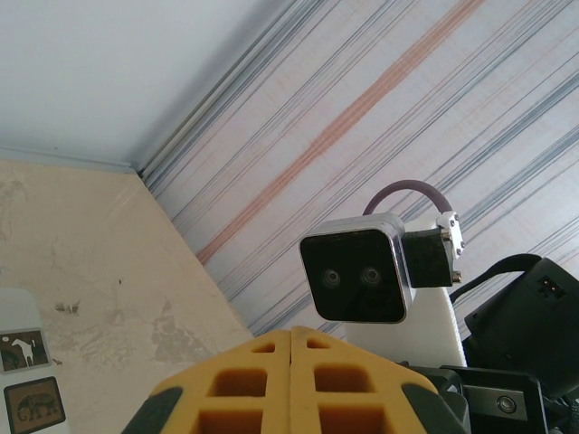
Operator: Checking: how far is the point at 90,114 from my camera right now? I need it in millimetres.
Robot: 703 mm.
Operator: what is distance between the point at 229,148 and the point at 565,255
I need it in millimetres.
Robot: 687 mm.
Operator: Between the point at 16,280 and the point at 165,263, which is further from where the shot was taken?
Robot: The point at 165,263.
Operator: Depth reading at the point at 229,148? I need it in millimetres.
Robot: 807 mm.
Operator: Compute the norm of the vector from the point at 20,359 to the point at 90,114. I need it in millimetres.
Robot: 551 mm.
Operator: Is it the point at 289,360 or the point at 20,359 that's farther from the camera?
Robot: The point at 20,359.
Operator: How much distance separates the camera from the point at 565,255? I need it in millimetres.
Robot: 610 mm.
